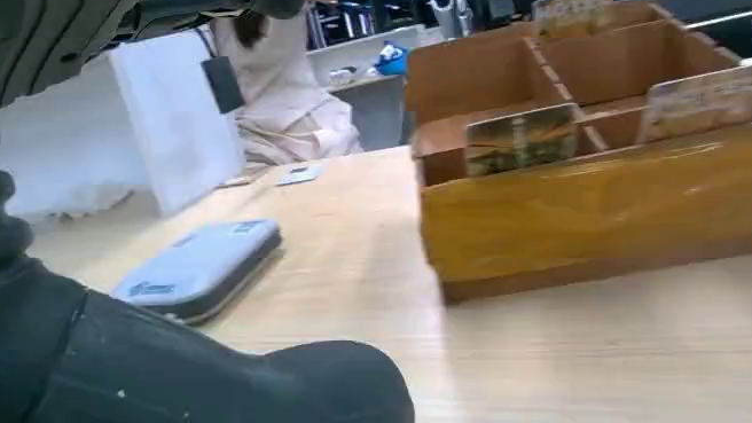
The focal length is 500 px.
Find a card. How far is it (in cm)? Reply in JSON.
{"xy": [526, 139], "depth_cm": 25.5}
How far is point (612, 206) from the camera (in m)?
0.264
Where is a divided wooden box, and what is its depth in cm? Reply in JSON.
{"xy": [712, 194], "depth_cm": 25.9}
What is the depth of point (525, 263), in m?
0.277
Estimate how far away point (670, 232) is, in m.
0.267
